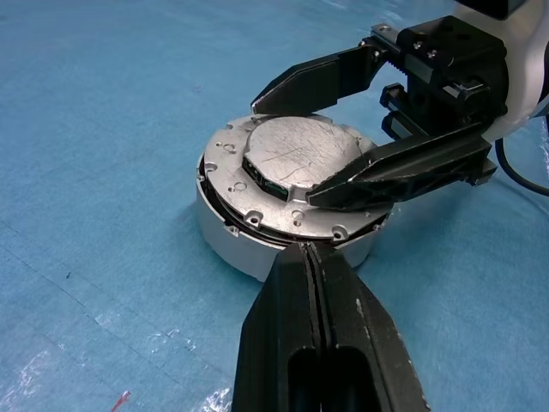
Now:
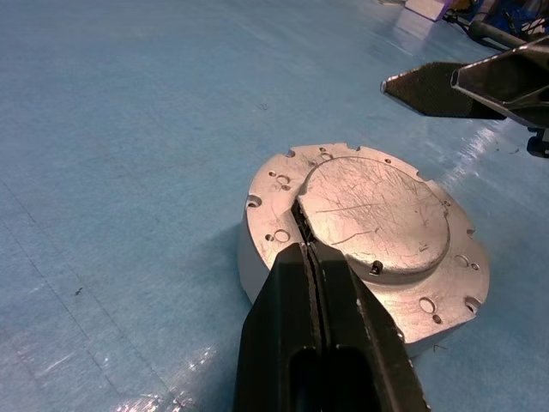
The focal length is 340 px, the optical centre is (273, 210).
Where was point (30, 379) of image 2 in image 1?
[48, 342]
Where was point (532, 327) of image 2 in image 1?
[449, 224]
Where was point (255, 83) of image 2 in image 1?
[186, 69]
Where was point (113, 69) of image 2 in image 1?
[49, 86]
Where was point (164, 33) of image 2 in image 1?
[89, 39]
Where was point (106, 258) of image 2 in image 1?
[85, 246]
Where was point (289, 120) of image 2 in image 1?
[223, 97]
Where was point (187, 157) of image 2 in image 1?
[135, 150]
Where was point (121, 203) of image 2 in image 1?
[86, 201]
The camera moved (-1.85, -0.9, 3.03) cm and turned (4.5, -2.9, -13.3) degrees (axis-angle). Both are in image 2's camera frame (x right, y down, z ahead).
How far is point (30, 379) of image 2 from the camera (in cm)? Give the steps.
In image 1: (48, 342)
Lens distortion: small
Without the rotation = (48, 342) rotated by (-4.5, 2.9, 13.3) degrees = (39, 315)
Parallax in y = 315 - 379 = -64 px
Pixels from centre = 315 - 210 = 105 px
Depth = (focal length × move down - pixels from centre × move ahead) / parallax = (340 × (-0.9) - 105 × 3.03) / (-64) = (-306 - 318.15) / (-64) = -624.15 / (-64) = 9.8 cm
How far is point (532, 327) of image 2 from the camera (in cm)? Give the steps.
In image 1: (449, 224)
Lens distortion: small
Without the rotation = (449, 224) rotated by (-4.5, 2.9, 13.3) degrees = (462, 295)
Parallax in x = 462 - 532 = -70 px
Pixels from centre = 462 - 273 = 189 px
Depth = (focal length × move right - pixels from centre × move ahead) / parallax = (340 × (-1.85) - 189 × 3.03) / (-70) = (-629 - 572.67) / (-70) = -1201.67 / (-70) = 17.2 cm
